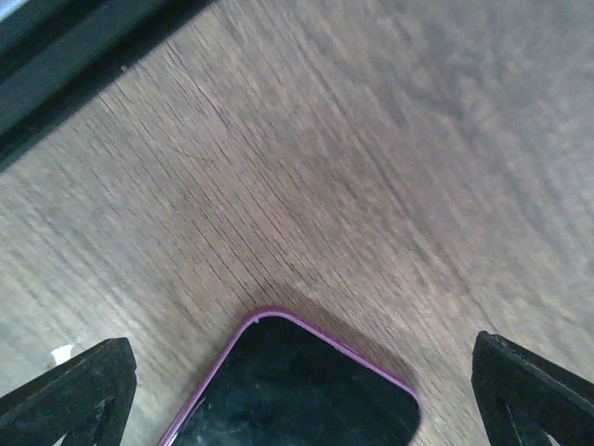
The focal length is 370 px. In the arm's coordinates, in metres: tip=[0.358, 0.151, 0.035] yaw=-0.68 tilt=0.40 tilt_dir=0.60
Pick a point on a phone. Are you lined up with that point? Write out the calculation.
Phone: at (285, 385)
Where the gripper would land: (295, 333)
Gap right in the image ≈ -0.003 m
Gap up in the image ≈ -0.017 m
Image right, in the arm's axes = (cos(yaw), sin(yaw)) = (cos(-0.68), sin(-0.68)) = (0.778, -0.629)
Image up, in the arm's axes = (-sin(yaw), cos(yaw)) = (0.629, 0.778)
Move = gap right * image right + gap up * image up = -0.003 * (0.778, -0.629) + (-0.017) * (0.629, 0.778) = (-0.013, -0.011) m
Goal = tip + move = (0.358, 0.151) + (-0.013, -0.011) = (0.345, 0.140) m
Distance to move = sqrt((-0.013)^2 + (-0.011)^2) = 0.017 m
Lined up (within 0.02 m)? 0.017 < 0.02, so yes
